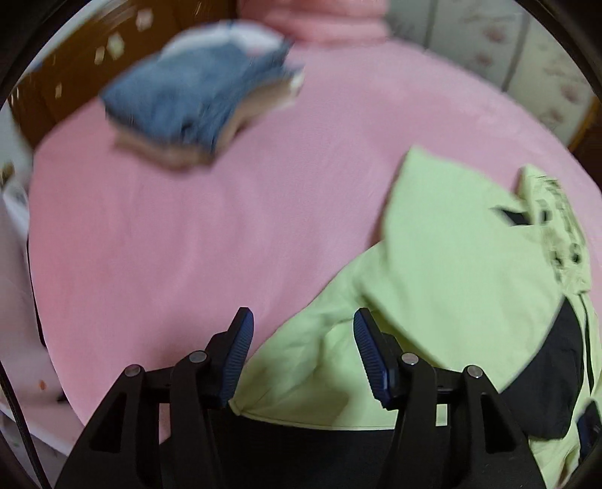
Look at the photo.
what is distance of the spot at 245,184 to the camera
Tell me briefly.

The camera sees the spot at 245,184 at a depth of 22 centimeters.

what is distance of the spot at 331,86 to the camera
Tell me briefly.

The camera sees the spot at 331,86 at a depth of 32 centimeters.

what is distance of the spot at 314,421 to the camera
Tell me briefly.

The camera sees the spot at 314,421 at a depth of 13 centimeters.

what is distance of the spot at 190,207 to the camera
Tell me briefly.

The camera sees the spot at 190,207 at a depth of 21 centimeters.

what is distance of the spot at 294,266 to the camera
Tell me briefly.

The camera sees the spot at 294,266 at a depth of 18 centimeters.

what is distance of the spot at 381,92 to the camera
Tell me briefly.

The camera sees the spot at 381,92 at a depth of 32 centimeters.

